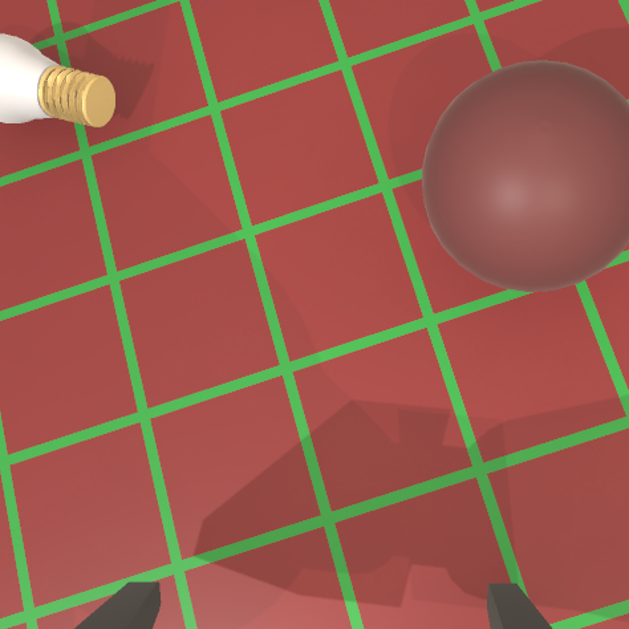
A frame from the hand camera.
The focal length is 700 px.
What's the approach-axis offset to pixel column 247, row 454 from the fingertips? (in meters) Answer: 0.022
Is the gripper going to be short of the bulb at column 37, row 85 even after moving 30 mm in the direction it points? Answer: yep
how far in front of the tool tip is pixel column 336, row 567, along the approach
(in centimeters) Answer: 1.0
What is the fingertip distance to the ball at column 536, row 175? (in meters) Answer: 0.086
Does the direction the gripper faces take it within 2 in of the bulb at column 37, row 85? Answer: nope
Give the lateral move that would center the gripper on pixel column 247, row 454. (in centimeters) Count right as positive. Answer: -1.8
